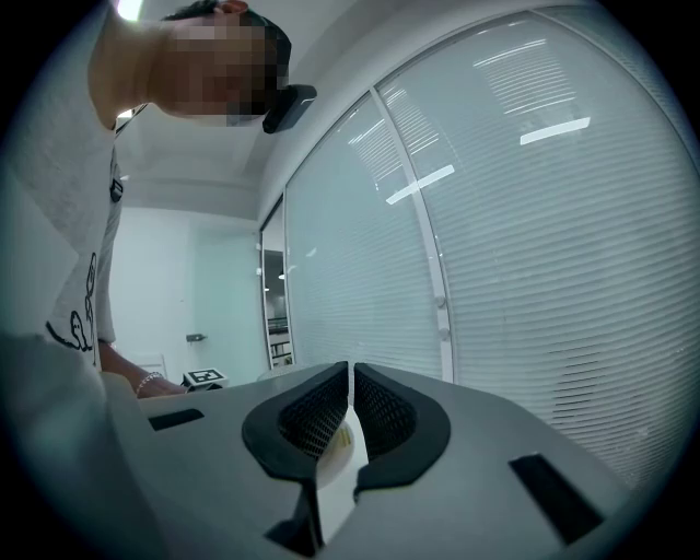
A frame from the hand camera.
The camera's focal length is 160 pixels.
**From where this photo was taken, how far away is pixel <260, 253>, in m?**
Around 2.064 metres.

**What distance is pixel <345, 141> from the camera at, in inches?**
Around 31.8 inches.

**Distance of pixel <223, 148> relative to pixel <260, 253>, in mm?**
Around 1657 millimetres.

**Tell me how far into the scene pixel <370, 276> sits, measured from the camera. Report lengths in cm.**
Around 68.6 centimetres.

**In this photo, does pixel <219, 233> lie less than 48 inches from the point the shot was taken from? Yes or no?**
No.

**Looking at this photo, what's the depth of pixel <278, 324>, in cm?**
Around 228.0 centimetres.

